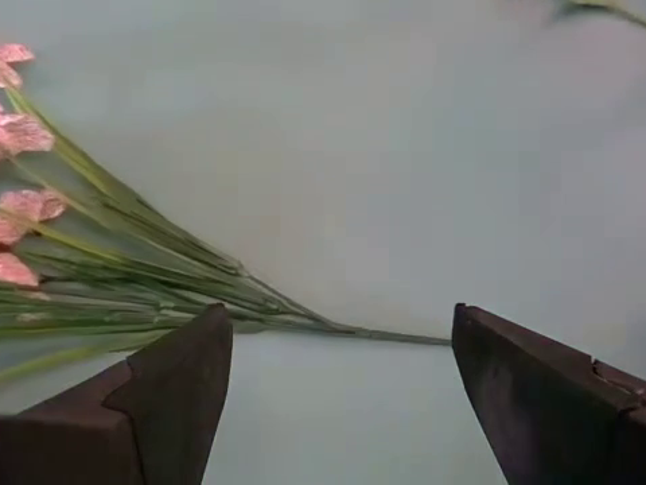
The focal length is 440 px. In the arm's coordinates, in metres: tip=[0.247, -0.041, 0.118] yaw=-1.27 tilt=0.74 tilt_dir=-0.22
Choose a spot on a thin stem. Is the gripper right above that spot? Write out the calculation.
Thin stem: at (330, 329)
Going straight down, the gripper lands at: (224, 346)
Offset right in the picture ≈ 0.059 m
Offset up in the picture ≈ 0.010 m
Picture right, in the arm's axes = (cos(yaw), sin(yaw)) = (cos(-1.27), sin(-1.27)) = (0.296, -0.955)
Picture up, in the arm's axes = (-sin(yaw), cos(yaw)) = (0.955, 0.296)
Move = offset right × picture right + offset up × picture up = 0.059 × (0.296, -0.955) + 0.010 × (0.955, 0.296) = (0.027, -0.053) m
Goal = tip + move = (0.247, -0.041) + (0.027, -0.053) = (0.274, -0.094) m
Length of the move = √(0.027² + (-0.053)²) = 0.059 m
Lined up (within 0.02 m)? 0.059 ≥ 0.02, so no
